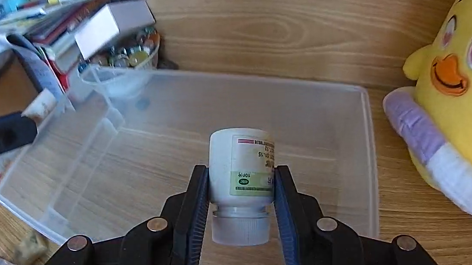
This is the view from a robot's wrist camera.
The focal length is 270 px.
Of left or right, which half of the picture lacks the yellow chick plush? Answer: left
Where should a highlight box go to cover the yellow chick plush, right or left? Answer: right
